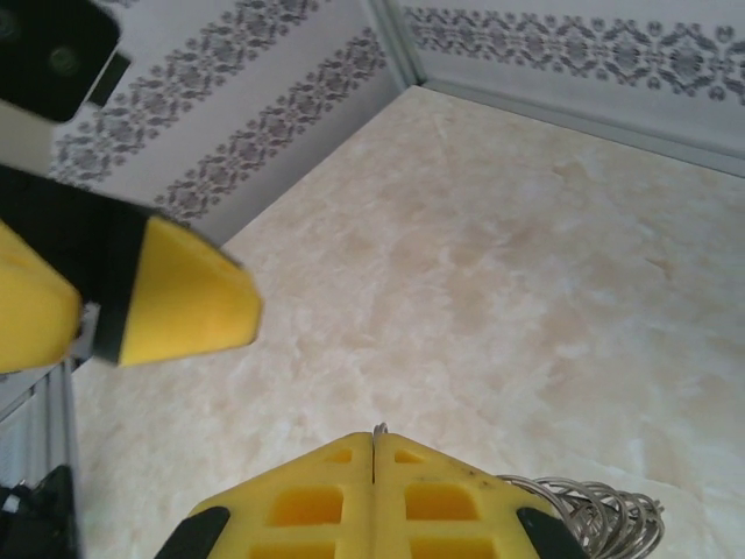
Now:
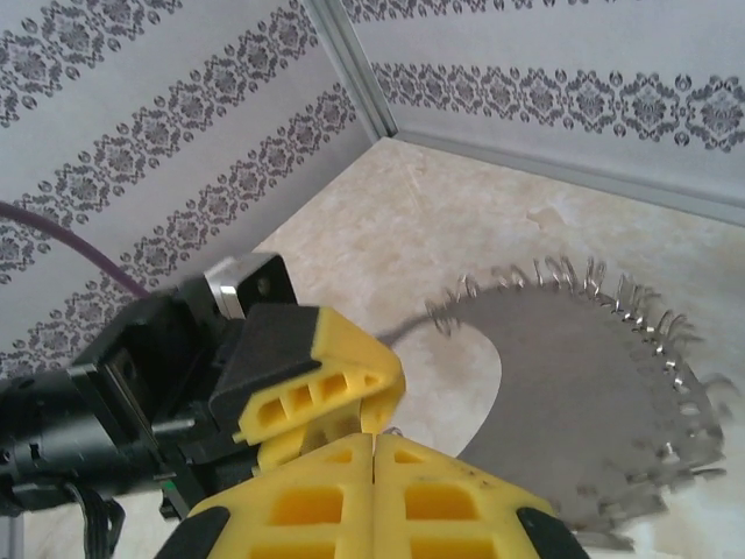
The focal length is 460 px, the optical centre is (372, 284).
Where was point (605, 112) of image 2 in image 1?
[641, 64]
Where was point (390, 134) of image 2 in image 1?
[419, 82]
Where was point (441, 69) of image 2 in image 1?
[475, 15]
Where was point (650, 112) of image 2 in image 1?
[686, 65]
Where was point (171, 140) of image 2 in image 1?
[203, 84]
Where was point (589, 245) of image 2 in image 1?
[612, 200]
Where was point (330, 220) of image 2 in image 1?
[356, 169]
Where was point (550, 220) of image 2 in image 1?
[575, 174]
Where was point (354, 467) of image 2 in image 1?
on the gripper
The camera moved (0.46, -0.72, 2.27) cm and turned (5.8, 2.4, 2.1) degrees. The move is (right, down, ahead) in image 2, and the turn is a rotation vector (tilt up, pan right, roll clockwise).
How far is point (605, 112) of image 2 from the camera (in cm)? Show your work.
Match in image 1: (641, 64)
Lens distortion: small
Without the rotation = (641, 64) rotated by (-5.8, -2.4, -2.1) degrees = (598, 114)
Disparity in x = 598 − 605 = -7 px, too small to triangulate
Depth by eye ≈ 46.0 cm
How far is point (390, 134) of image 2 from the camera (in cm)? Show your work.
Match in image 1: (419, 82)
Lens distortion: small
Without the rotation = (419, 82) rotated by (-5.8, -2.4, -2.1) degrees = (392, 135)
Disparity in x = 392 − 390 = 2 px, too small to triangulate
Depth by eye ≈ 80.4 cm
